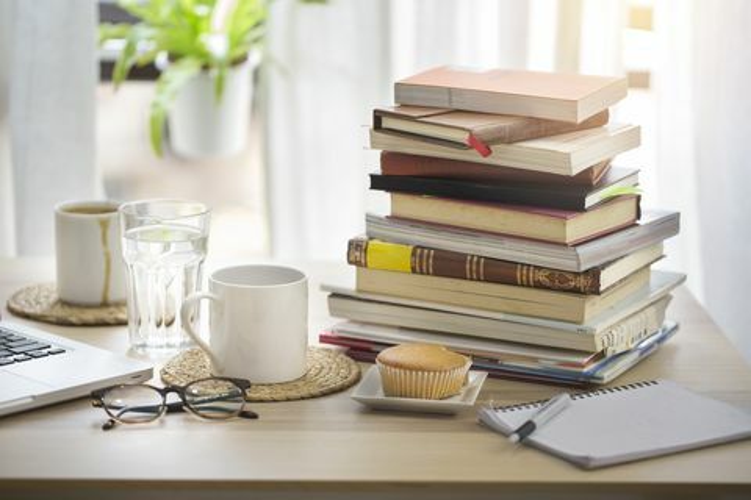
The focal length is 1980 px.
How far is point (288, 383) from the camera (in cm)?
162.0
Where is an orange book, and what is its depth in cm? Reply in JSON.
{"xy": [512, 92], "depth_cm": 163.5}
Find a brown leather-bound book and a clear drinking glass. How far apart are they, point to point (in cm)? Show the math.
Brown leather-bound book: pixel (495, 266), depth: about 164.6 cm
Clear drinking glass: pixel (161, 267), depth: about 171.0 cm
Difference across the image: about 28.3 cm
Depth difference = 171.0 - 164.6 = 6.4 cm
Distance = sqrt(difference across the image^2 + depth difference^2) = sqrt(28.3^2 + 6.4^2) = 29.0 cm
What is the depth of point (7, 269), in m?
1.966
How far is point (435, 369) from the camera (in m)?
1.555
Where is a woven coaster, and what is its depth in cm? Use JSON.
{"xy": [301, 388], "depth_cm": 160.9}
